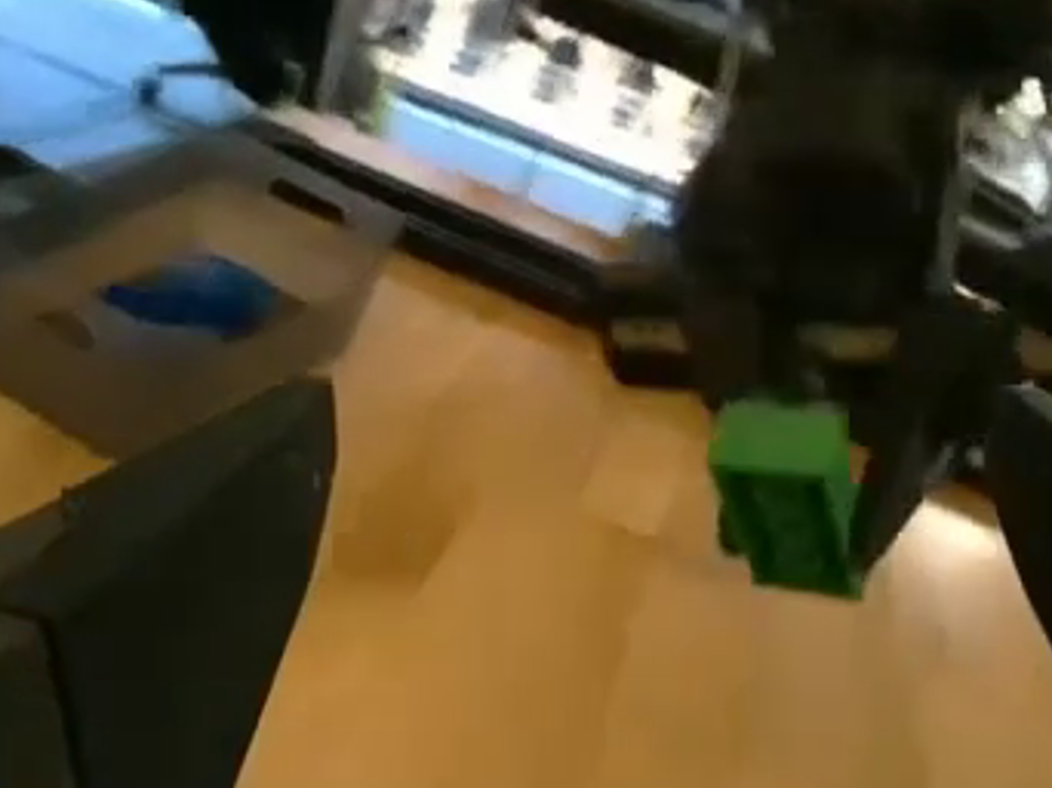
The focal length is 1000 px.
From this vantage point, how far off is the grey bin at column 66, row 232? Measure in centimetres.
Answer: 54.5 centimetres
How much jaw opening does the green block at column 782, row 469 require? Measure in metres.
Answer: 0.038 metres
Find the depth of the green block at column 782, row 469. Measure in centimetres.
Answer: 27.7 centimetres
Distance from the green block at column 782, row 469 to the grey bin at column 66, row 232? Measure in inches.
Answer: 17.1 inches
